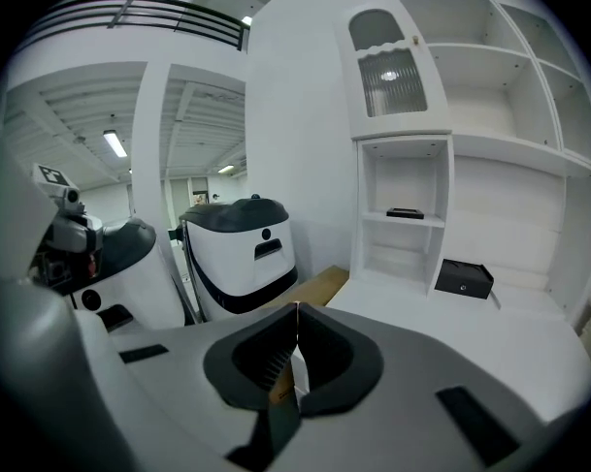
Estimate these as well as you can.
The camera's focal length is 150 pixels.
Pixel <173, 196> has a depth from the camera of 441 centimeters.
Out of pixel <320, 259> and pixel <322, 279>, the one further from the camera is pixel <320, 259>.
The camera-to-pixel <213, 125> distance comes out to 213 centimeters.
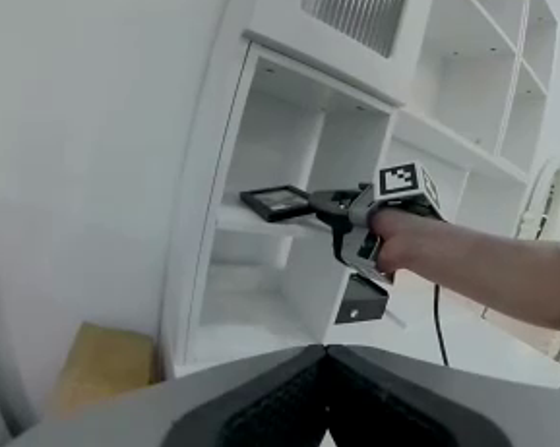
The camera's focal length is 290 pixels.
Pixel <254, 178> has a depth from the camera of 65 centimeters.
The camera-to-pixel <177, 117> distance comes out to 54 centimeters.
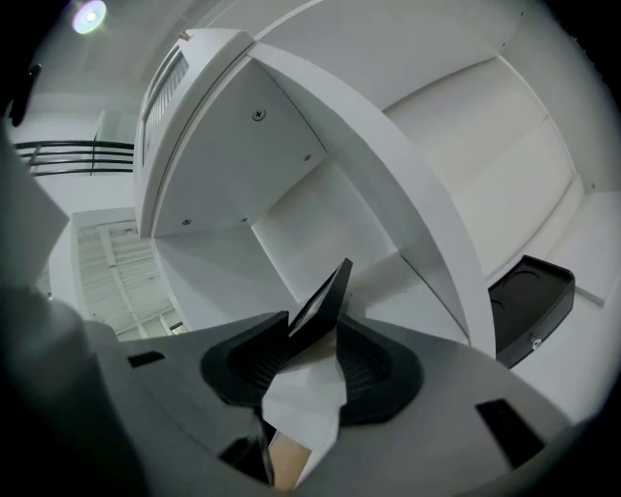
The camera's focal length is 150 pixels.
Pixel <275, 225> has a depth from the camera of 34 centimeters.
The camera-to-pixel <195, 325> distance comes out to 16 centimeters.
